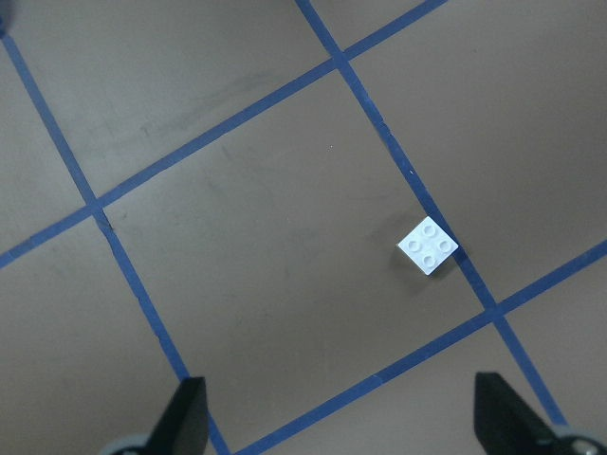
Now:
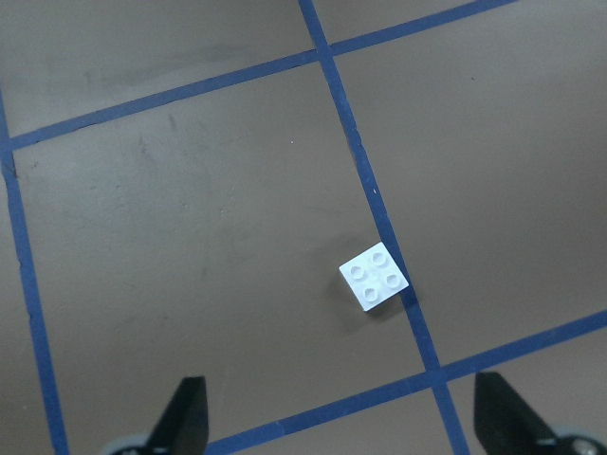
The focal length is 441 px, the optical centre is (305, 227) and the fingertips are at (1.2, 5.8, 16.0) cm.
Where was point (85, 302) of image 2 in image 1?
[199, 317]
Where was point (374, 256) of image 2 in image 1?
[424, 229]
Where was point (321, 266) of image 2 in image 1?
[381, 246]
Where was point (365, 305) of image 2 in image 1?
[426, 271]
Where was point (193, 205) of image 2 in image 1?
[263, 219]
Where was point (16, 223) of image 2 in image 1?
[124, 267]
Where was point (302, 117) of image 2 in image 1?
[334, 122]
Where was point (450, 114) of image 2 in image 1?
[462, 88]
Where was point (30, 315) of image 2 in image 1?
[158, 336]
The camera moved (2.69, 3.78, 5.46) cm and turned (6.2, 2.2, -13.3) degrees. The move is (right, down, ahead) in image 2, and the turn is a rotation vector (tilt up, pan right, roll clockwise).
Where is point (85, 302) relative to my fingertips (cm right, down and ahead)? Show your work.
Match in image 1: (199, 317)
Lens distortion: small
Without the rotation = (199, 317) rotated by (-6.2, -2.2, 13.3) degrees = (154, 339)
Parallax in x = 154 - 85 = 69 px
Pixels from centre = 154 - 305 = -151 px
Depth = (focal length × move right - pixels from centre × move ahead) / parallax = (441 × 2.69 - (-151) × 5.46) / 69 = (1186.29 - (-824.46)) / 69 = 2010.75 / 69 = 29.1 cm
Right of the camera = (x - centre x) × depth / focal length = (85 - 305) × 29.1 / 441 = -14.5 cm
Down from the camera = (y - centre y) × depth / focal length = (302 - 227) × 29.1 / 441 = 4.9 cm
Offset = (right, down, depth) - fingertips = (-14.5, 4.9, 29.1) - (1.2, 5.8, 16.0) = (-15.7, -0.9, 13.1) cm
Would the fingertips close on that exact spot? no
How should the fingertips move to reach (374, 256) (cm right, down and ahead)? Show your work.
Match in image 1: (424, 229)
Lens distortion: small
Without the rotation = (424, 229) rotated by (-6.2, -2.2, 13.3) degrees = (398, 302)
Parallax in y = 302 - 256 = 46 px
Pixels from centre = 302 - 227 = 75 px
Depth = (focal length × move down - pixels from centre × move ahead) / parallax = (441 × 3.78 - 75 × 5.46) / 46 = (1666.98 - 409.5) / 46 = 1257.48 / 46 = 27.3 cm
Right of the camera = (x - centre x) × depth / focal length = (374 - 305) × 27.3 / 441 = 4.3 cm
Down from the camera = (y - centre y) × depth / focal length = (256 - 227) × 27.3 / 441 = 1.8 cm
Offset = (right, down, depth) - fingertips = (4.3, 1.8, 27.3) - (1.2, 5.8, 16.0) = (3.1, -4.0, 11.3) cm
Would the fingertips close on that exact spot? no
